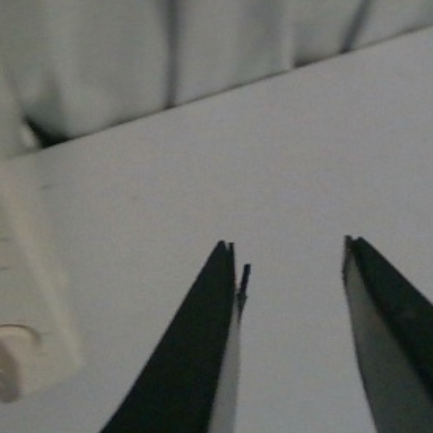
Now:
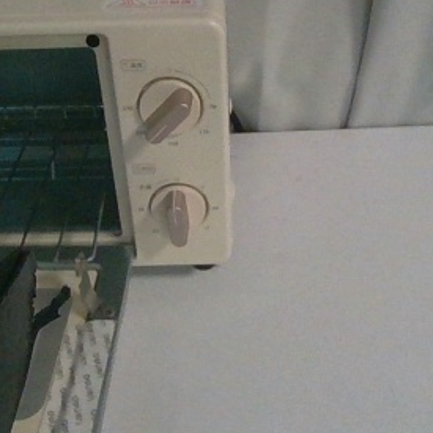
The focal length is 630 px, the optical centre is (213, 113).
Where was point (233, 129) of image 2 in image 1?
[42, 146]
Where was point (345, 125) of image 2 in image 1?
[171, 104]
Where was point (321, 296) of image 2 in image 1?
hidden
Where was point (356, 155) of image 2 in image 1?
[192, 142]
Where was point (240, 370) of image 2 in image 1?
out of view
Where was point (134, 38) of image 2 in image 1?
out of view
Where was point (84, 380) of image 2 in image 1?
out of view
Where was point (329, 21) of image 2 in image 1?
out of view
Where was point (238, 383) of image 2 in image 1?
out of view
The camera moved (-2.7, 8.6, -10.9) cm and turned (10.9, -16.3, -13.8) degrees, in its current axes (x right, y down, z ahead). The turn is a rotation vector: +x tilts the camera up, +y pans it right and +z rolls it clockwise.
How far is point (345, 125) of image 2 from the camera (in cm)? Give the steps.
In image 1: (171, 104)
Lens distortion: small
Corrected for the turn = (171, 104) rotated by (-10.9, 16.3, 13.8) degrees = (341, 238)
Disparity in y = 238 - 125 = 113 px
Pixels from centre = 238 - 113 = 125 px
Depth = (focal length * move down - pixels from centre * move ahead) / disparity = (630 * 8.6 - 125 * (-10.9)) / 113 = (5418 - (-1362.5)) / 113 = 6780.5 / 113 = 60.0 cm
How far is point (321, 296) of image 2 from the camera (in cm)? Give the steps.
In image 1: hidden, so can't triangulate
Estimated depth ≈ 43.0 cm
